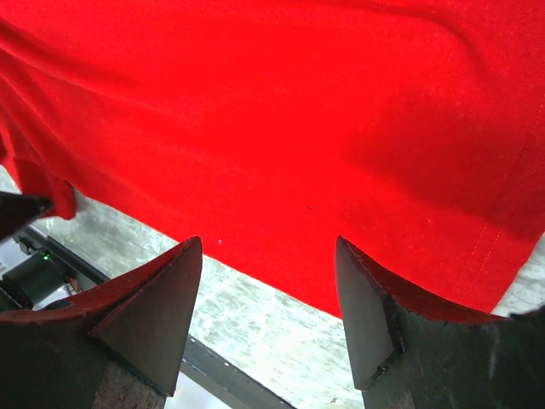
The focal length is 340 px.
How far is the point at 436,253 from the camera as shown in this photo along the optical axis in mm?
182

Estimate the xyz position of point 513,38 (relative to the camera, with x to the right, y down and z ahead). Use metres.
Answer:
(0.084, -0.059, 0.119)

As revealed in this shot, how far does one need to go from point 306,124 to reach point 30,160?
1.133ft

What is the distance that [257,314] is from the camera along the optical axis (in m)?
0.31

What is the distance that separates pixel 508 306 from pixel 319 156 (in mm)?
130

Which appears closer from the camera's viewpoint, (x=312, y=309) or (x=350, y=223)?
(x=350, y=223)

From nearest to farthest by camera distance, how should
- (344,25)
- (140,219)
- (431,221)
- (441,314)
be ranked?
(441,314) < (344,25) < (431,221) < (140,219)

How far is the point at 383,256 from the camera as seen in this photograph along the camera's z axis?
0.20 m

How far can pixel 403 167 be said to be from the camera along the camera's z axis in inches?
6.52

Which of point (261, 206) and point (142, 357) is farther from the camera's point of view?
point (261, 206)

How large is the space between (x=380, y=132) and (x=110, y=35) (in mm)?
183

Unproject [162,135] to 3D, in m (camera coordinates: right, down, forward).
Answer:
(-0.084, -0.049, 0.240)

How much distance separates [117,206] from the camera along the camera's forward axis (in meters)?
0.33

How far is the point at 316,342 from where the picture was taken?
0.946ft

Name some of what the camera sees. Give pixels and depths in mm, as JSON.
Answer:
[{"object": "red t-shirt", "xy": [298, 111], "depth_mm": 178}]

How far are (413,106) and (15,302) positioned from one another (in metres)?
0.54

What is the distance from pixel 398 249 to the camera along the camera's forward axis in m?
0.19

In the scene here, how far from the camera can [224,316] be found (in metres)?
0.35
